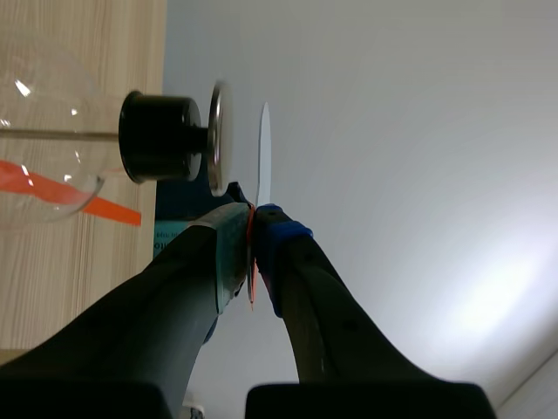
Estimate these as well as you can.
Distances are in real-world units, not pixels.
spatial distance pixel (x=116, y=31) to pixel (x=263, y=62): 0.509 metres
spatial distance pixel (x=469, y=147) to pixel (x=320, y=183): 0.458 metres
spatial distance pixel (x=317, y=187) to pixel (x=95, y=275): 0.800 metres
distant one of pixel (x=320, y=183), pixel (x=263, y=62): pixel (x=320, y=183)
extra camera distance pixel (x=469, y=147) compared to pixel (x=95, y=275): 0.665 metres
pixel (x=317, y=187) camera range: 1.079 metres
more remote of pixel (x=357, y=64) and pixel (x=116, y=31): pixel (x=357, y=64)
